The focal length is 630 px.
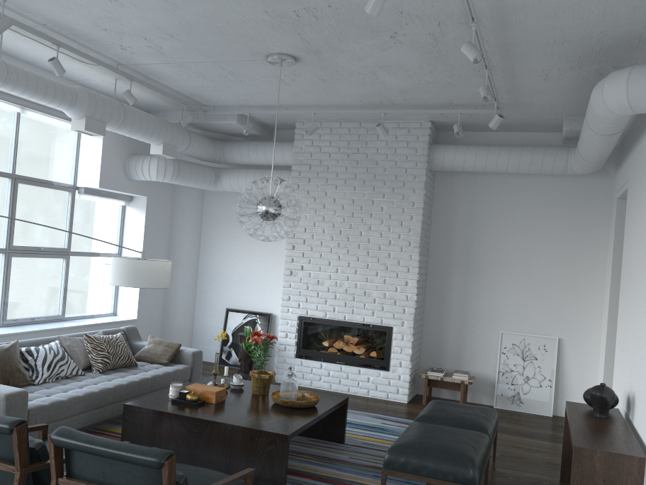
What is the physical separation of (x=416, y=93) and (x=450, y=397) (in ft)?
12.0

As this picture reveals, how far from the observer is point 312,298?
24.8ft

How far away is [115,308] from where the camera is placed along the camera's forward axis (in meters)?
8.12

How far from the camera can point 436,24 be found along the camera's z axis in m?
4.29

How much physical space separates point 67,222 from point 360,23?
1828 cm

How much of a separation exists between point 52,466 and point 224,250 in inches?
228

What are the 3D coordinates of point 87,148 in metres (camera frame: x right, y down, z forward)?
(-2.73, -1.09, 7.24)

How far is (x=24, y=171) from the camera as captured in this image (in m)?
24.9

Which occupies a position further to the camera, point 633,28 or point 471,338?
point 471,338

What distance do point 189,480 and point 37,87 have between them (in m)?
3.64

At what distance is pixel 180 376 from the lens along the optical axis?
19.8 ft

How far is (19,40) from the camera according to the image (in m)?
5.35

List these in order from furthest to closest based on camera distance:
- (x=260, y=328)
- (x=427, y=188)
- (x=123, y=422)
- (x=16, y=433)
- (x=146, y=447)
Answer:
(x=260, y=328) > (x=427, y=188) > (x=123, y=422) > (x=16, y=433) > (x=146, y=447)

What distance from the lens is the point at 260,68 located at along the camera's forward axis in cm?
564

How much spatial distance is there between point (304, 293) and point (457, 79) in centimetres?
323

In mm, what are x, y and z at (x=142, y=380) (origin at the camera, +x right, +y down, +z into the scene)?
(-1575, 1199, 5432)

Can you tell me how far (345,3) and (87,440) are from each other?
2.98 m

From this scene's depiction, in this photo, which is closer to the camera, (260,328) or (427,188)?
(427,188)

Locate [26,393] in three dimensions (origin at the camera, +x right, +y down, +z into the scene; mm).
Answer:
(-2002, 1017, 4204)

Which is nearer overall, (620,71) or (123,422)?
(620,71)

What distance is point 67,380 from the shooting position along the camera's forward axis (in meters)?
5.12

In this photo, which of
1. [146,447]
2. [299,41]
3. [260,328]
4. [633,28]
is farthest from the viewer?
[260,328]

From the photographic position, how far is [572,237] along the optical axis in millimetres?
7183
